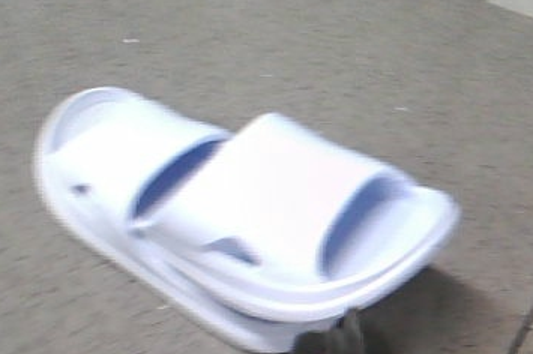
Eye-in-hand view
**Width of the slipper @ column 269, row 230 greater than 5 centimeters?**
Yes

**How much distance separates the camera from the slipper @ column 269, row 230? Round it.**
Approximately 35 centimeters

